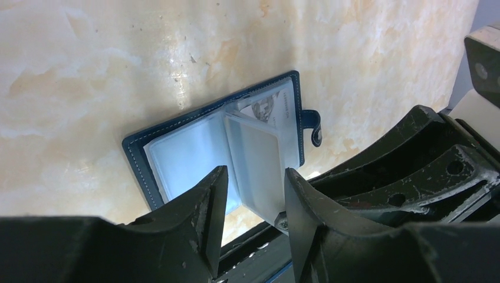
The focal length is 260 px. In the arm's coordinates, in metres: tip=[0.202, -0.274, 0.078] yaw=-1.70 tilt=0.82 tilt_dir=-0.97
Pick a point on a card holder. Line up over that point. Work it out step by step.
Card holder: at (242, 132)
Where the gripper would land: (207, 146)
Error right in the picture: about 0.018 m
Error up in the picture: about 0.012 m
Picture right, in the arm's axes = (cos(yaw), sin(yaw)) = (cos(-1.70), sin(-1.70)) = (-0.129, -0.992)
Picture up, in the arm's axes = (-sin(yaw), cos(yaw)) = (0.992, -0.129)
Move = error right * picture right + error up * picture up = 0.018 * (-0.129, -0.992) + 0.012 * (0.992, -0.129) = (0.010, -0.019) m
Target = tip + move = (0.202, -0.274) + (0.010, -0.019) = (0.212, -0.293) m
Length of the move = sqrt(0.010^2 + (-0.019)^2) = 0.021 m
Already lined up (within 0.02 m)? 0.021 >= 0.02, so no
